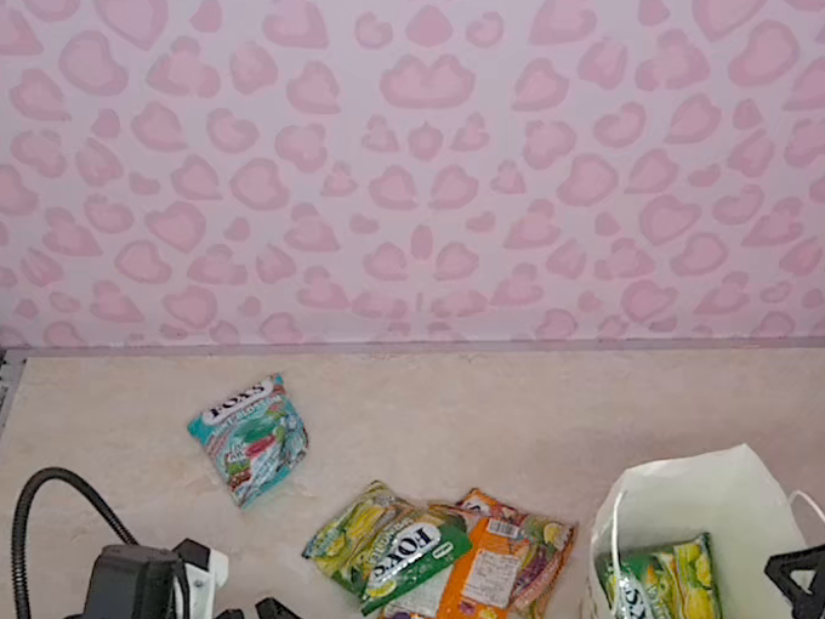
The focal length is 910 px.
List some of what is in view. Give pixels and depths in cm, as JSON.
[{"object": "orange candy bag", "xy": [510, 562], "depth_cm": 96.4}]
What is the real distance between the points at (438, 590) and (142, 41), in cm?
65.0
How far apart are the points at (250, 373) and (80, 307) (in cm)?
24.1
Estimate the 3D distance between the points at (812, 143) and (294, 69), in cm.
59.5
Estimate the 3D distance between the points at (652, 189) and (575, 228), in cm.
9.9
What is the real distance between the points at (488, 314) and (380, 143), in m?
0.295
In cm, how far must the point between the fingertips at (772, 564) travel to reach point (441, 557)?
35.7
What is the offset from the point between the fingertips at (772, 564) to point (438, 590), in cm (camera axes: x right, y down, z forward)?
-23.9, 6.6, 25.9
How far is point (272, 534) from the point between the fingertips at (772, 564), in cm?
54.6
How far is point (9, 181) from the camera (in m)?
1.060
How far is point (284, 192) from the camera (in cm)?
108.3
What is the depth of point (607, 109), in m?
1.008
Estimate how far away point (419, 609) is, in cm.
95.9
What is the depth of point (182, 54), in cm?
95.1
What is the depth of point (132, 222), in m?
1.105
